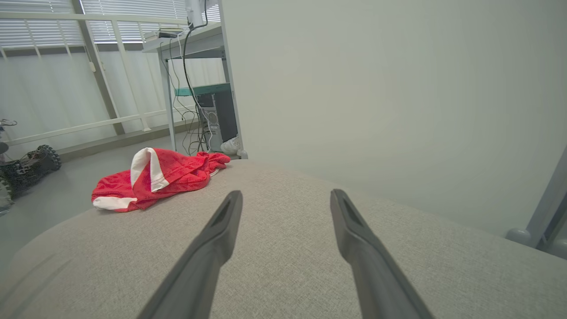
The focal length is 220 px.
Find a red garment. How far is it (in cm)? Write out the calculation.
Pixel: (166, 173)
Edges: (149, 148), (167, 196)
Size in pixels = √((167 − 149)² + (196 − 148)²) = 51 px
Actual size ≈ 8.8 cm
Distance = focal length × actual size ÷ size in pixels = 220 × 8.8 ÷ 51 = 38.0 cm
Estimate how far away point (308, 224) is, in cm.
29.0
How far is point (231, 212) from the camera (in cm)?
9.0
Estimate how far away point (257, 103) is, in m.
0.84
